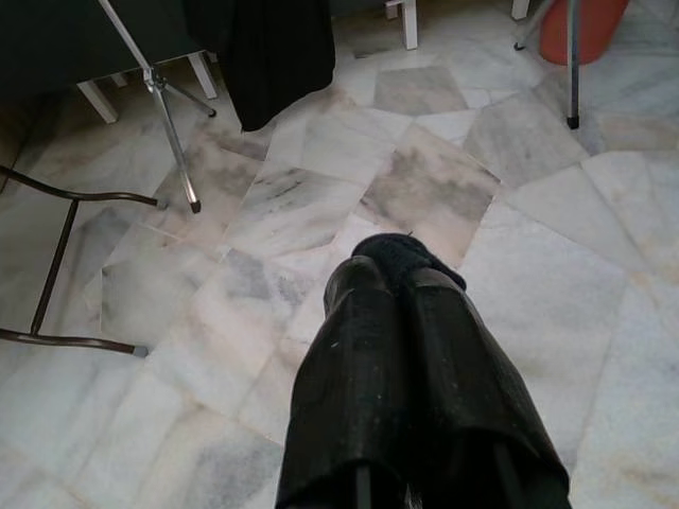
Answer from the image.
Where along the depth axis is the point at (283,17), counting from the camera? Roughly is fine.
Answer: Around 103 centimeters
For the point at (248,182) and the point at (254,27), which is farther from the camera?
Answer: The point at (248,182)
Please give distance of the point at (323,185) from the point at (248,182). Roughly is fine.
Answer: Around 21 centimeters
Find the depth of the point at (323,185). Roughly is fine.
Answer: Around 112 centimeters
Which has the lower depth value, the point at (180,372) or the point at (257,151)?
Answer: The point at (180,372)
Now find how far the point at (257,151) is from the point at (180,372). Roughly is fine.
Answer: Around 65 centimeters
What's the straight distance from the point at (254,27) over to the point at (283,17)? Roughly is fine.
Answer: Around 10 centimeters
